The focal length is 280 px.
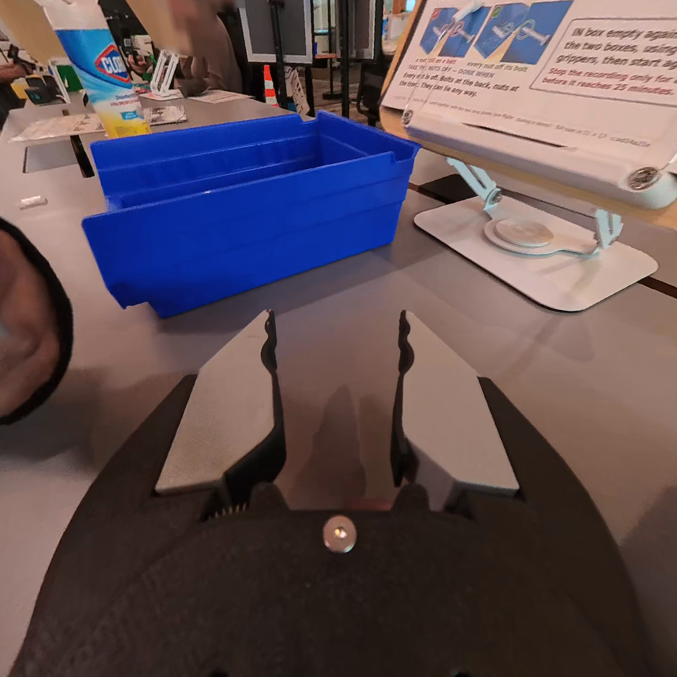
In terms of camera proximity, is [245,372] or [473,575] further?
[245,372]

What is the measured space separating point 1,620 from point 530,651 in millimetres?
220

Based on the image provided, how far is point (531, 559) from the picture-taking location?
0.050 m

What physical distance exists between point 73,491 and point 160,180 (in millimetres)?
343

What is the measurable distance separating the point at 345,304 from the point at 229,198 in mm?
129

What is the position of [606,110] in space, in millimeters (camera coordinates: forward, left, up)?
(177, -167, 142)

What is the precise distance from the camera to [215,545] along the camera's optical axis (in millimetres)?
48

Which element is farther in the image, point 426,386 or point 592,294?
point 592,294

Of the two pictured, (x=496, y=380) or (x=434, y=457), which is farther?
(x=496, y=380)

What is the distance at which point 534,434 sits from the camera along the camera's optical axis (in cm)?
7.2

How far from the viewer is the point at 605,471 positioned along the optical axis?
166 millimetres

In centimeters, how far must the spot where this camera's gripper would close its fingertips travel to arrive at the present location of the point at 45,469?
20.5

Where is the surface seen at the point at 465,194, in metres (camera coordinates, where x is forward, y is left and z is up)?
(0.437, -0.195, 0.222)

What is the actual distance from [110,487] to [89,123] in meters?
1.269

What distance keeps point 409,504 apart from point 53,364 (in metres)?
0.159

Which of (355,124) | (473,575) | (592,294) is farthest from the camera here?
(355,124)

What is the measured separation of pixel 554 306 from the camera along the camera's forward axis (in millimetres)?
258

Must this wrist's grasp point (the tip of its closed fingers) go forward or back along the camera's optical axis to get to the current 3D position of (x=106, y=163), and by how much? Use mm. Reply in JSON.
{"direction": "forward", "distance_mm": 164}

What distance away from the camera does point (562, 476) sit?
6.3 centimetres

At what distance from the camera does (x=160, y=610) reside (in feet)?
0.135

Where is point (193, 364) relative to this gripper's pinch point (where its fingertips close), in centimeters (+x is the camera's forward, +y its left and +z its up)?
(7.5, 11.6, -3.5)

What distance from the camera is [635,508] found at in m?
0.154

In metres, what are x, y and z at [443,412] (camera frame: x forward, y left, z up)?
(0.079, -0.029, -0.021)

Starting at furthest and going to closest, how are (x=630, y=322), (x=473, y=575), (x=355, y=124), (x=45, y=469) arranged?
1. (x=355, y=124)
2. (x=630, y=322)
3. (x=45, y=469)
4. (x=473, y=575)

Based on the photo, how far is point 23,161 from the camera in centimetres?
61.6

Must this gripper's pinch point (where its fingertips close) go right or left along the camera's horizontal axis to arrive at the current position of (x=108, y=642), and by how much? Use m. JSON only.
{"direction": "left", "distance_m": 0.031}

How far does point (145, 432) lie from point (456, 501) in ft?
0.252
